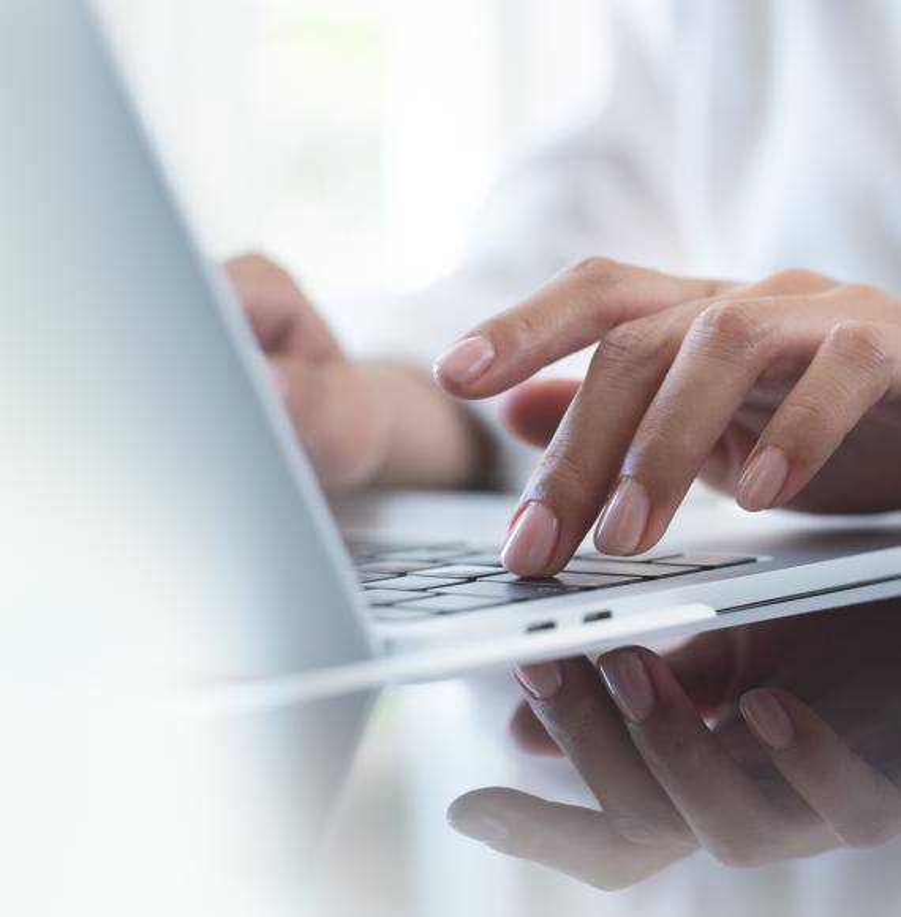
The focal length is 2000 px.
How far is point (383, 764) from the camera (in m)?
0.375
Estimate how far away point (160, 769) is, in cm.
37.7
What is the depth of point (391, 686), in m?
0.422
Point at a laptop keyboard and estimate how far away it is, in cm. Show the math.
Position in the image: (490, 581)
Endpoints: (361, 584), (756, 558)
Apparent size = √((756 − 361)² + (584 − 558)²) = 396 px
True size ≈ 10.0 cm
Distance from the camera = focal length × true size ÷ apparent size = 2000 × 10.0 ÷ 396 = 50.5 cm
